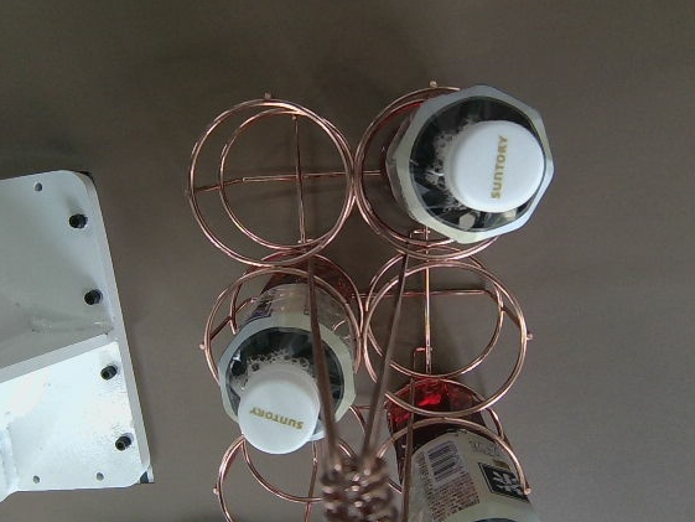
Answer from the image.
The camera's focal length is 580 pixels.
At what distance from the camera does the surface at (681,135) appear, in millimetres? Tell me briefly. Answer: The surface at (681,135) has a depth from the camera of 381 millimetres.
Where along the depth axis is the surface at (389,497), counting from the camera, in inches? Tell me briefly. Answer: The estimated depth of the surface at (389,497) from the camera is 5.8 inches.
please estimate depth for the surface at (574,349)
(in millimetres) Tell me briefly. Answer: From where the picture was taken, the surface at (574,349) is about 411 millimetres away.
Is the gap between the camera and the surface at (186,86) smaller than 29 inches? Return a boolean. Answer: true
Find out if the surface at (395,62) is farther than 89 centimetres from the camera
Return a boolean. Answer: false
